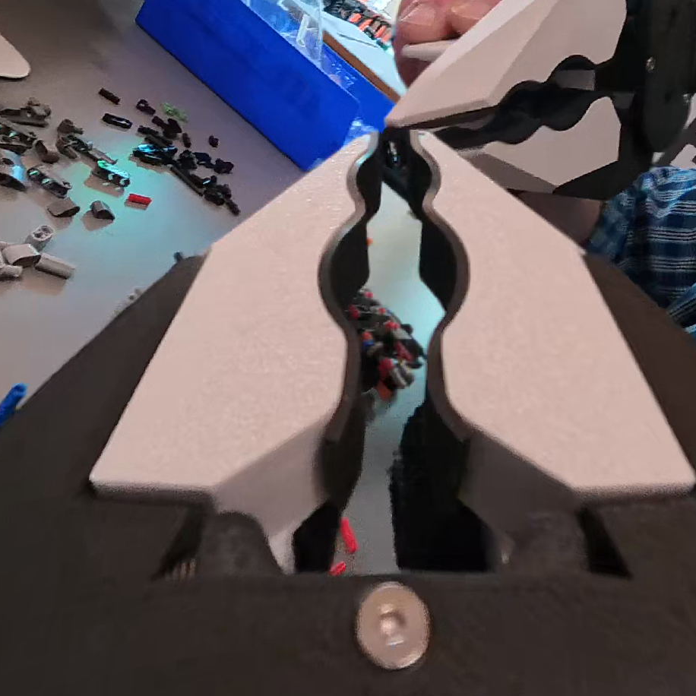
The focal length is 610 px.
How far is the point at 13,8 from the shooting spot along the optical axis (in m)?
0.477

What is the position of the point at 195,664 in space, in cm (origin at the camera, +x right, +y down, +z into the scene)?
(-1.1, 2.3, 5.5)

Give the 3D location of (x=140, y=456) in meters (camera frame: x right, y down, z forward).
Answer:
(-0.022, 0.010, 0.073)

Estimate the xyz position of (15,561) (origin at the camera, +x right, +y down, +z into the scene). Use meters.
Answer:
(-0.030, 0.018, 0.066)

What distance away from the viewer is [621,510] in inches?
2.56

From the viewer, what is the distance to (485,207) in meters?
0.101

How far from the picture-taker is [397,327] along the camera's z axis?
436 millimetres

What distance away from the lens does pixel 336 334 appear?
8.3 centimetres

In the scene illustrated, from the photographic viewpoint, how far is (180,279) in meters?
0.092

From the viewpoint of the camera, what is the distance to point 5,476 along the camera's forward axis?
7.2cm

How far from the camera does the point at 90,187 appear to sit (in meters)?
0.380

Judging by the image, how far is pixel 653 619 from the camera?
55mm
